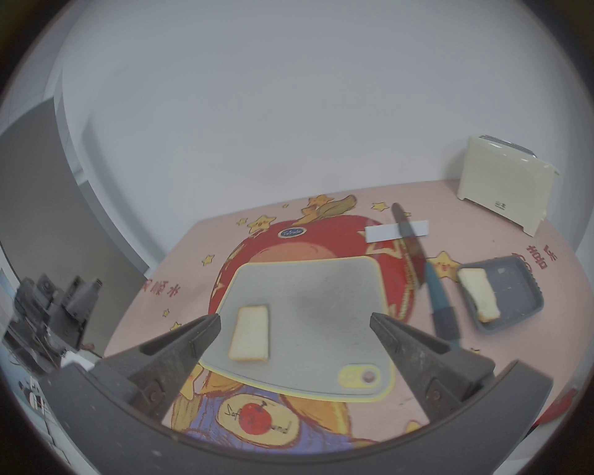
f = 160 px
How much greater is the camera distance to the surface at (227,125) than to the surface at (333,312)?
approx. 103 mm

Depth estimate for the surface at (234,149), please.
approx. 371 mm

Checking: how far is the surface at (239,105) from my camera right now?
approx. 312 mm

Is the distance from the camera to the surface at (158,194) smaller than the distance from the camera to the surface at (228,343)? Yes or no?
no

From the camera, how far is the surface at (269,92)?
approx. 293 mm

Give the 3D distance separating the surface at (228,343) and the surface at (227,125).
approx. 477 mm

